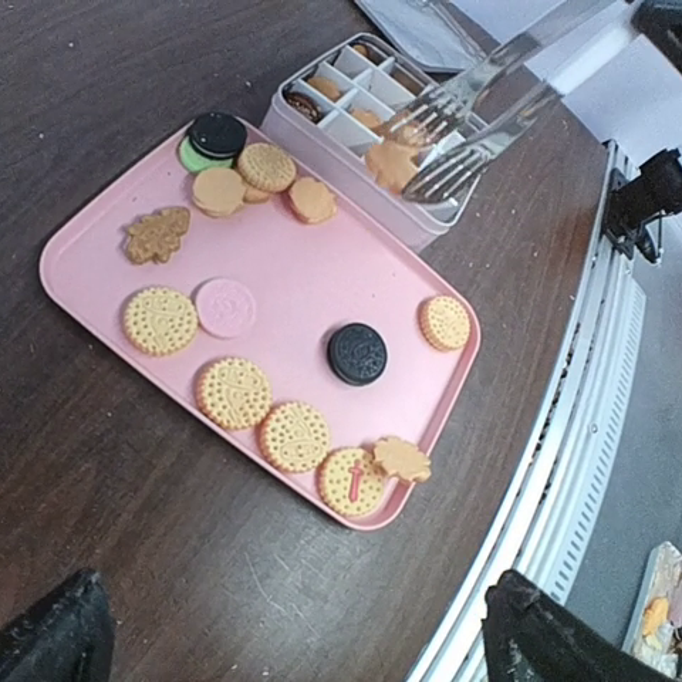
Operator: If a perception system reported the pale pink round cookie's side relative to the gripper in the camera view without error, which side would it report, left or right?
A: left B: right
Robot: A
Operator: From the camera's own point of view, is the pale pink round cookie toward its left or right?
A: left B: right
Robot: A
